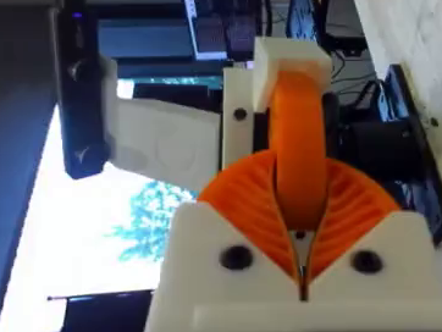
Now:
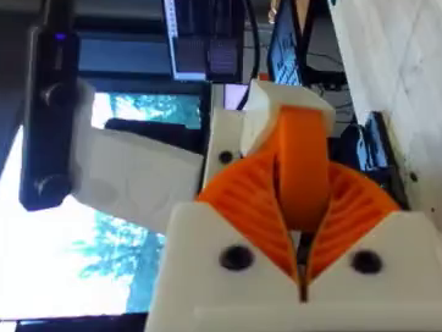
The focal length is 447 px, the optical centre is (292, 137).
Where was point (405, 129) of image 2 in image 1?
[424, 78]
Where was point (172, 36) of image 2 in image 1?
[191, 15]
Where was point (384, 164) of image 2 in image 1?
[404, 114]
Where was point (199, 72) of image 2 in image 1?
[220, 51]
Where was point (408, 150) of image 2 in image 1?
[428, 98]
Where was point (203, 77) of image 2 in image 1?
[224, 56]
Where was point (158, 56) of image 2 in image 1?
[179, 39]
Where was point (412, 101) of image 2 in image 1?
[430, 52]
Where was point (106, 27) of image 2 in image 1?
[127, 13]
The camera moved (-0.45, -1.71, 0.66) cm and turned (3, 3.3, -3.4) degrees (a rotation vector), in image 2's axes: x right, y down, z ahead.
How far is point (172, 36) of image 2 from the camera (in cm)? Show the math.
In image 1: (191, 15)
Lens distortion: small
Without the rotation = (191, 15) rotated by (-3, -3.3, 3.4) degrees = (172, 32)
Parallax in y = 32 − 36 = -4 px, too small to triangulate
Depth by eye ≈ 216.1 cm
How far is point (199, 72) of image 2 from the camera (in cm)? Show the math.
In image 1: (220, 51)
Lens distortion: small
Without the rotation = (220, 51) rotated by (-3, -3.3, 3.4) degrees = (199, 69)
Parallax in y = 69 − 72 = -3 px, too small to triangulate
Depth by eye ≈ 239.6 cm
